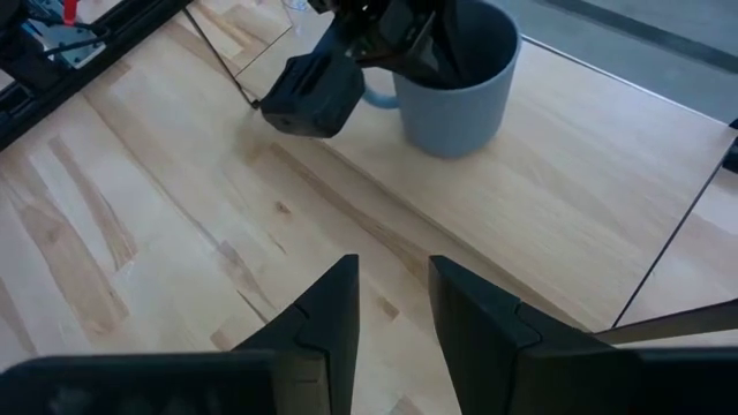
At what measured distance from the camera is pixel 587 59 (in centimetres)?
133.2

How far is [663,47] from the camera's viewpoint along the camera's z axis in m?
1.302

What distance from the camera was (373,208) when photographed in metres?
0.360

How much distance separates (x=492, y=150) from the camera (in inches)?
12.27

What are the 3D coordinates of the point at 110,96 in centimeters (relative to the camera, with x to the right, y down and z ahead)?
(-34.5, -14.8, 49.7)

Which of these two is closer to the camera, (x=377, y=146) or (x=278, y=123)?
(x=278, y=123)

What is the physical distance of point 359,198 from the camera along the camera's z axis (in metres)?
0.367

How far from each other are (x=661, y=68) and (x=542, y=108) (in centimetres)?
133.5

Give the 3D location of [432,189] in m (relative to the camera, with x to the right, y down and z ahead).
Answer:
(0.053, -0.014, 0.307)

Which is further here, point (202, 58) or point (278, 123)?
point (202, 58)

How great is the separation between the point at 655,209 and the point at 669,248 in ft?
0.177

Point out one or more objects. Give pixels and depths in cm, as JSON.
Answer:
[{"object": "grey-blue mug", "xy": [452, 78], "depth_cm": 23.7}]

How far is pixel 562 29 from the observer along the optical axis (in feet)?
4.626

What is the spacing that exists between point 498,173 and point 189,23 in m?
0.487

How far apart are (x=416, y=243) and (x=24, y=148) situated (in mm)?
523

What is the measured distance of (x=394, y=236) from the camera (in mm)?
344

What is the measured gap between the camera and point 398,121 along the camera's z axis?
0.340 m

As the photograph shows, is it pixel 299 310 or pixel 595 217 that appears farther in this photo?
pixel 595 217
